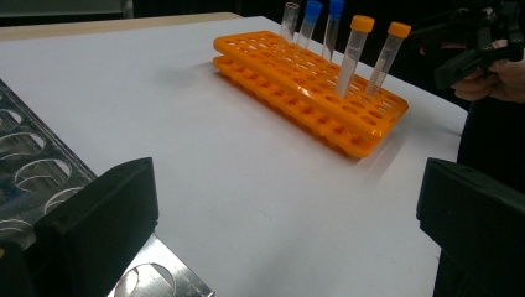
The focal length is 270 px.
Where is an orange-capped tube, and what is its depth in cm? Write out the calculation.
Position in the image: (362, 25)
Opposite edges: (338, 95), (364, 17)
Apparent size = sqrt((364 - 338)^2 + (95 - 17)^2) = 82 px
Actual size: about 8.2 cm
Depth = focal length * actual size / apparent size = 270 * 8.2 / 82 = 27.0 cm
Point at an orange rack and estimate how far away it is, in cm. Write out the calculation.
Position in the image: (282, 73)
Opposite edges: (215, 43), (388, 133)
Apparent size = sqrt((388 - 215)^2 + (133 - 43)^2) = 195 px
Actual size: about 23.7 cm
Depth = focal length * actual size / apparent size = 270 * 23.7 / 195 = 32.8 cm
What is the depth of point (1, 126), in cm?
13.0
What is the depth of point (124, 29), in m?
0.473
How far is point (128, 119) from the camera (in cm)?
26.5
